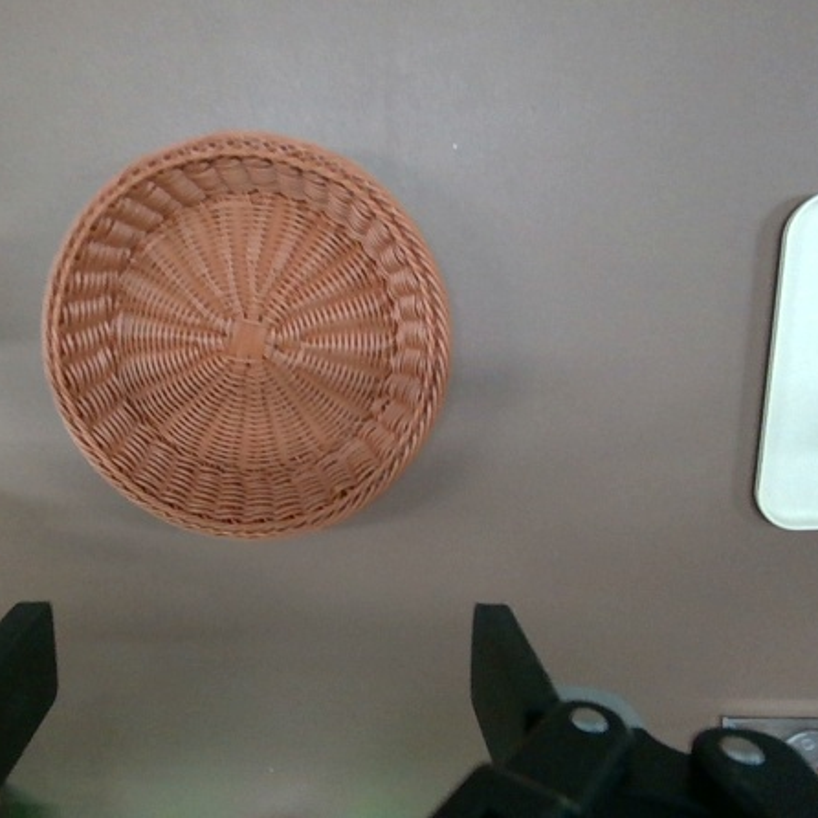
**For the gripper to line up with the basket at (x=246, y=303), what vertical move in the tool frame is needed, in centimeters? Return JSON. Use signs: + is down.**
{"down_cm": -5.2}

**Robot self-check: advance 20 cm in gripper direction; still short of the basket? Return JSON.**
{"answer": true}

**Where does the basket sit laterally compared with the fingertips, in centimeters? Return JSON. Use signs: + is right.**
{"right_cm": -4.3}

